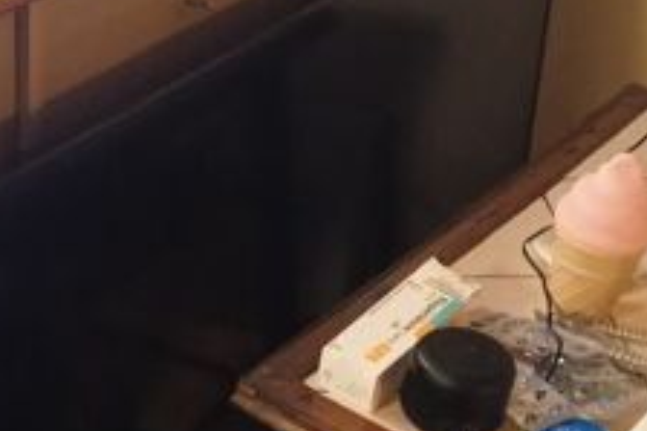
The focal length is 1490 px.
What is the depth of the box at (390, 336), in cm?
128.6
